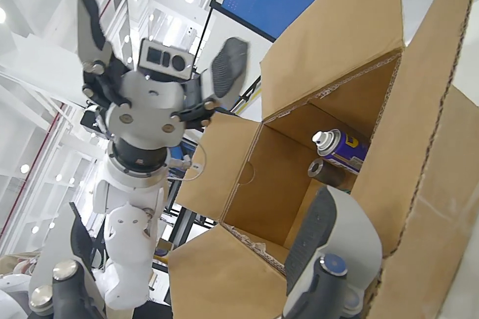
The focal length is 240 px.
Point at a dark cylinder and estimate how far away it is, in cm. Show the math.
Pixel: (322, 173)
Endpoints: (309, 165), (344, 182)
Apparent size = sqrt((344 - 309)**2 + (182 - 165)**2) = 39 px
Actual size ~ 6.8 cm
Depth = focal length * actual size / apparent size = 240 * 6.8 / 39 = 41.8 cm
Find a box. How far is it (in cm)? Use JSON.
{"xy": [438, 154], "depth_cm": 21.4}
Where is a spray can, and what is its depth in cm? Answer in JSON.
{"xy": [335, 144], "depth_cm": 34.0}
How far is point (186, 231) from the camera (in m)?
1.027
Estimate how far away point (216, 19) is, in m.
2.798
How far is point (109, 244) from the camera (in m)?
0.336
